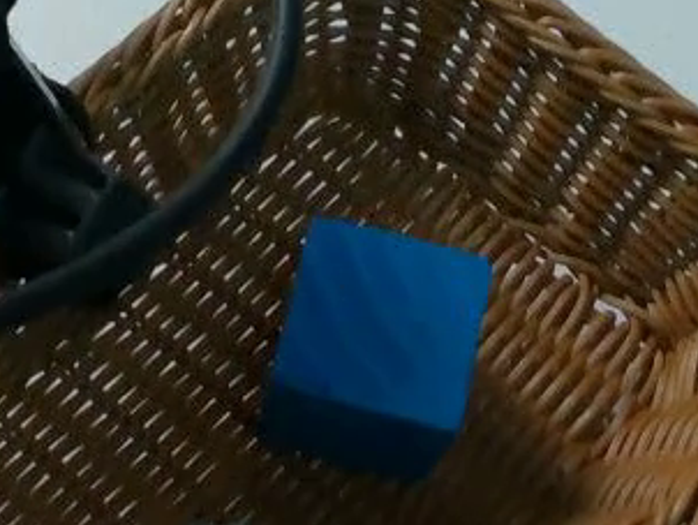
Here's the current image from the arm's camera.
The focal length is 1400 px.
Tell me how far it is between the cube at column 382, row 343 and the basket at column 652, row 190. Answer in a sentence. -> I'd say 11.0 cm.
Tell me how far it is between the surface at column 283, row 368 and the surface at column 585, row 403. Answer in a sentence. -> I'd say 12.4 cm.
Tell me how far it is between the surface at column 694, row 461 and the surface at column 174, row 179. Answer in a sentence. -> I'd say 16.9 cm.
